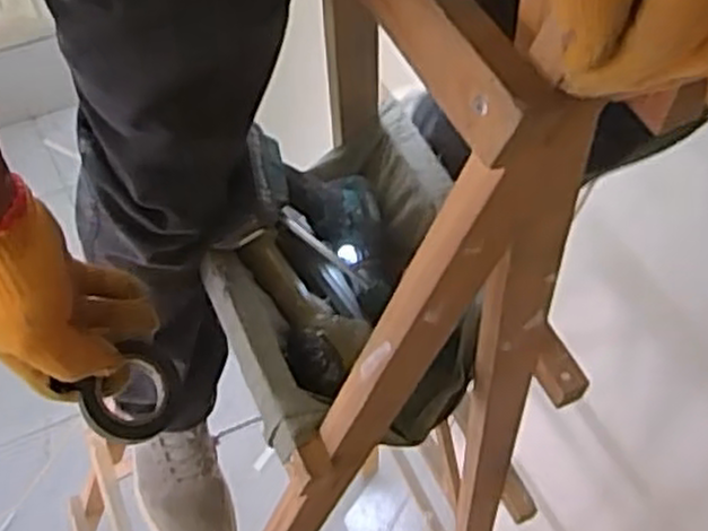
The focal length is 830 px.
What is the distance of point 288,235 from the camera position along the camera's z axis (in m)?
0.837

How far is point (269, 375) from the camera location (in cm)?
69.8

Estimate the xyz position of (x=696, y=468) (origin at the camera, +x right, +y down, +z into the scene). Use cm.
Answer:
(50.0, 30.7, 135.4)

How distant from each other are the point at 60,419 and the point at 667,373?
4.171ft

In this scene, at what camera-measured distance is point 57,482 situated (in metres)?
1.772

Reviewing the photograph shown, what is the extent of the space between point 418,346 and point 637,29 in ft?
0.859

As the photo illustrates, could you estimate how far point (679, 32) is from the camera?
1.192 feet

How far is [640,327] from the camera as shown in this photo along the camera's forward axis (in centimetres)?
130.4

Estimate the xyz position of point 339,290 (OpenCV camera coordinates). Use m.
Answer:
(-0.020, 0.026, 0.849)

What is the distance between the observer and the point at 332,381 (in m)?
0.726

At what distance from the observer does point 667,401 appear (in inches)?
51.31

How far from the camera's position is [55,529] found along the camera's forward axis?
5.628ft

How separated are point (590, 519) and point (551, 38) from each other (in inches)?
50.73

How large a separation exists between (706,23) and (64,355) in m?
0.357

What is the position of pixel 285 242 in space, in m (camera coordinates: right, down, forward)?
(-0.073, -0.023, 0.836)

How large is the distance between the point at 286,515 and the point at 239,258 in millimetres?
243

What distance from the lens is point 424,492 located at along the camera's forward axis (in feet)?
5.151
